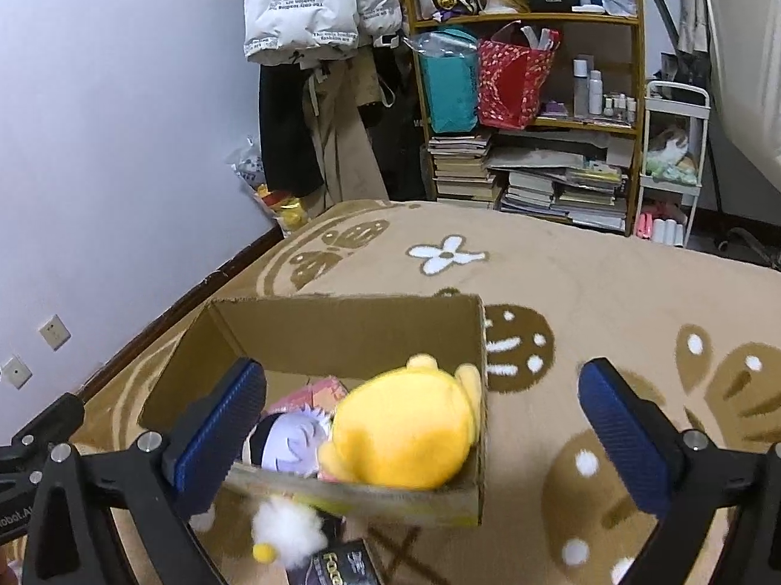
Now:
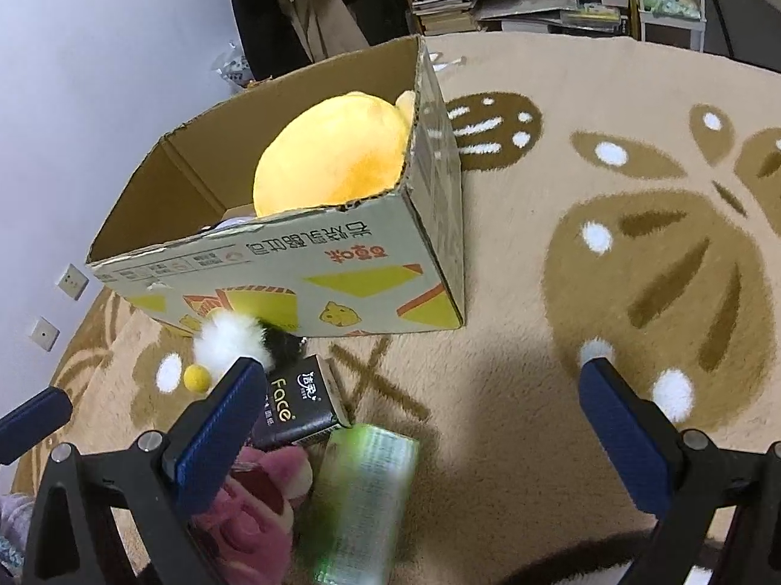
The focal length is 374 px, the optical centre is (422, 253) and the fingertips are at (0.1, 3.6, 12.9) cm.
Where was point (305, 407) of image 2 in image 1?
[355, 578]
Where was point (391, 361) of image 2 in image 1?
[420, 546]
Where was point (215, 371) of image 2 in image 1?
[284, 552]
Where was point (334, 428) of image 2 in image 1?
out of view
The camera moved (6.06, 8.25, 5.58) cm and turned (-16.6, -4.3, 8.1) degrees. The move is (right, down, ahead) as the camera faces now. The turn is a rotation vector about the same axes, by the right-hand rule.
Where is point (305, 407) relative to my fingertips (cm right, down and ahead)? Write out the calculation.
Same point in image 1: (355, 578)
Lens distortion: large, but it mostly cancels out here
Without the rotation = (355, 578) rotated by (16.6, 4.3, -8.1) degrees = (424, 425)
Parallax in x = 424 - 305 = 119 px
Pixels from centre = 424 - 422 = 2 px
Depth = (focal length * move right - pixels from centre * move ahead) / parallax = (374 * 6.06 - 2 * 5.58) / 119 = (2266.44 - 11.16) / 119 = 2255.28 / 119 = 19.0 cm
Right of the camera ≈ -6.6 cm
Down from the camera ≈ 8.7 cm
From the fingertips = (right, down, depth) - fingertips = (-6.6, 8.7, 19.0) - (0.1, 3.6, 12.9) = (-6.7, 5.1, 6.1) cm
Between the fingers? no
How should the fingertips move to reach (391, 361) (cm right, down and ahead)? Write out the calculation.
Same point in image 1: (420, 546)
Lens distortion: too large to triangulate
Depth by eye ≈ 20.8 cm
Right of the camera ≈ -1.8 cm
Down from the camera ≈ 6.2 cm
From the fingertips = (right, down, depth) - fingertips = (-1.8, 6.2, 20.8) - (0.1, 3.6, 12.9) = (-1.9, 2.6, 7.9) cm
Between the fingers? no
